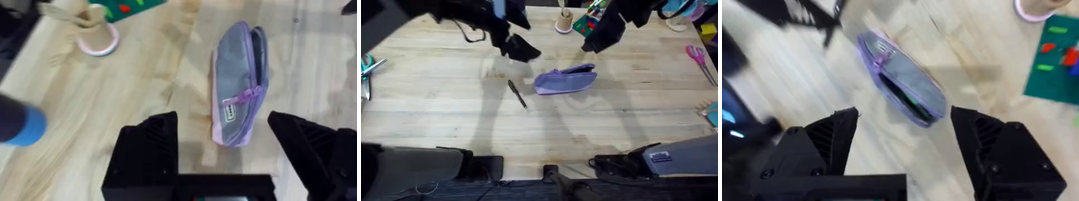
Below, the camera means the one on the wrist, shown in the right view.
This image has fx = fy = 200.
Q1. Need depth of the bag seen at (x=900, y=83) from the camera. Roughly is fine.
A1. 0.34 metres

